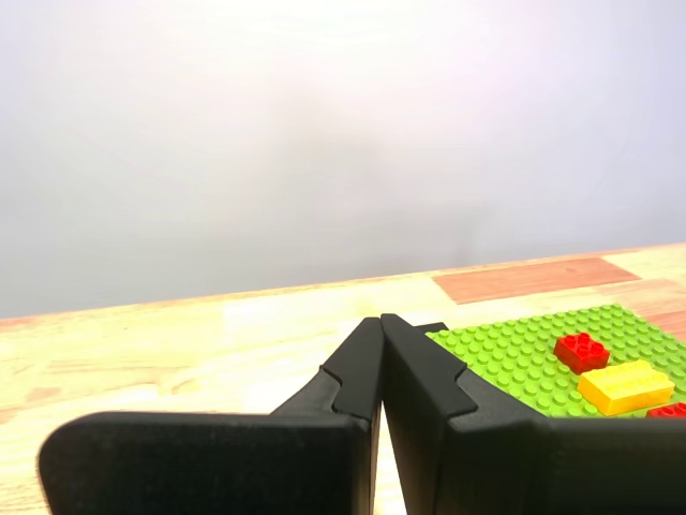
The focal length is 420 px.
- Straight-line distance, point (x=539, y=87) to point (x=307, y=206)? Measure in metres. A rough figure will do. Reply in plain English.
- The vector from point (x=539, y=87) to point (x=307, y=206) has a length of 0.67 m.
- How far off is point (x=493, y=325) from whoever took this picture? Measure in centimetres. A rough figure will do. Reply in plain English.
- The z-distance from the camera to point (x=493, y=325) is 45 cm.
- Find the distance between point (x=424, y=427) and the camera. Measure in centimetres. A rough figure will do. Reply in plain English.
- Seen from the camera, point (x=424, y=427) lies at a depth of 7 cm.
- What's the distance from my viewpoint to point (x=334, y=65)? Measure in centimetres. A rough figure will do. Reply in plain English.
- Measured from the camera, point (x=334, y=65) is 93 cm away.
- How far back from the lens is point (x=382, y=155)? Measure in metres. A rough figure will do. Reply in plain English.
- From the lens, point (x=382, y=155) is about 1.04 m away.
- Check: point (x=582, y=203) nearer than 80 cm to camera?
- No
